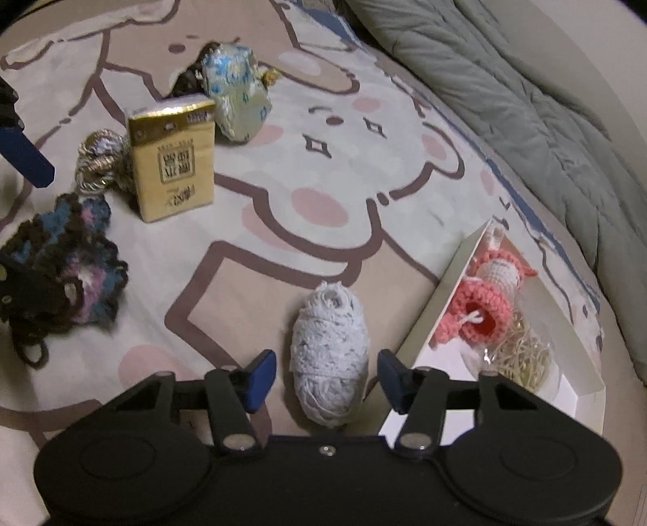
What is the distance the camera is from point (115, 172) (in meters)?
0.157

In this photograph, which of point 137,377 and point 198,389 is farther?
point 137,377

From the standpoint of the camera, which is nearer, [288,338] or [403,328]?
[288,338]

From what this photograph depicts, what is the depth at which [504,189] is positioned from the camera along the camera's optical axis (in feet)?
1.315

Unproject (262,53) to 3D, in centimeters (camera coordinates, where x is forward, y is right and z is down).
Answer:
(31.6, -9.3, -31.1)

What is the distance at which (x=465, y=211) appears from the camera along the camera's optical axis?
33.4 cm

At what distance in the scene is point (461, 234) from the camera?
0.312m

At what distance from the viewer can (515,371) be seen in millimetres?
223

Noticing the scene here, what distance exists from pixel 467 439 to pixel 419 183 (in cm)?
30.4

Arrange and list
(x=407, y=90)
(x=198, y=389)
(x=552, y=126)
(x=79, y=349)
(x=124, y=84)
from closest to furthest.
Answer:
(x=198, y=389)
(x=79, y=349)
(x=124, y=84)
(x=407, y=90)
(x=552, y=126)

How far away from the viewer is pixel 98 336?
0.132 m

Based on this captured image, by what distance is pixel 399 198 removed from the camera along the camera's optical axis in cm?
28.7

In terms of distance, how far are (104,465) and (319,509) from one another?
0.139 feet

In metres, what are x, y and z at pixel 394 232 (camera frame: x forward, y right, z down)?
(0.264, 0.057, -0.044)

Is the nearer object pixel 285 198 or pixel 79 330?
pixel 79 330

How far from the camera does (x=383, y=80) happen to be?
0.375 metres

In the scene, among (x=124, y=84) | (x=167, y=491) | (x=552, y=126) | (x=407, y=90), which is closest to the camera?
(x=167, y=491)

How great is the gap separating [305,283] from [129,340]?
12.0 cm

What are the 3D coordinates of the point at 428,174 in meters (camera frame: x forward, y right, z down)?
(0.327, 0.115, -0.126)

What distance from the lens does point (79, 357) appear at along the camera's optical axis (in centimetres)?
12.2

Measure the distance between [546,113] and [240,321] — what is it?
0.893 meters

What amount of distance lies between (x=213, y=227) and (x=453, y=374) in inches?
8.52

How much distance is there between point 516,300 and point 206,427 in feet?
0.914
